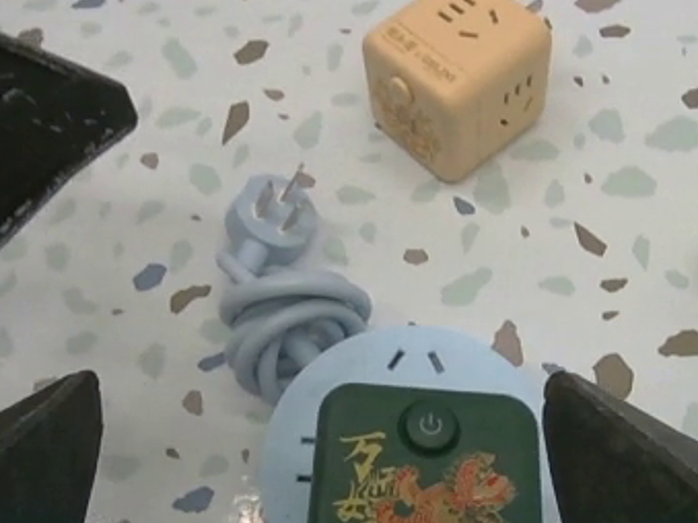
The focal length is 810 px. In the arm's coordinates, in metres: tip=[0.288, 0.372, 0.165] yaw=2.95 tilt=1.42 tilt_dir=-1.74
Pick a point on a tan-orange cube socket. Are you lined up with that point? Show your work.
Tan-orange cube socket: at (460, 58)
Where the gripper would land, going straight down: (359, 488)
Offset right in the picture ≈ 0.039 m
Offset up in the picture ≈ 0.180 m
Picture right, in the arm's axes = (cos(yaw), sin(yaw)) = (cos(2.95), sin(2.95)) = (-0.982, 0.190)
Picture up, in the arm's axes = (-sin(yaw), cos(yaw)) = (-0.190, -0.982)
Move = offset right × picture right + offset up × picture up = 0.039 × (-0.982, 0.190) + 0.180 × (-0.190, -0.982) = (-0.072, -0.169) m
Target = tip + move = (0.288, 0.372) + (-0.072, -0.169) = (0.216, 0.203) m
Length of the move = √((-0.072)² + (-0.169)²) = 0.184 m
Lined up (within 0.02 m)? 0.184 ≥ 0.02, so no
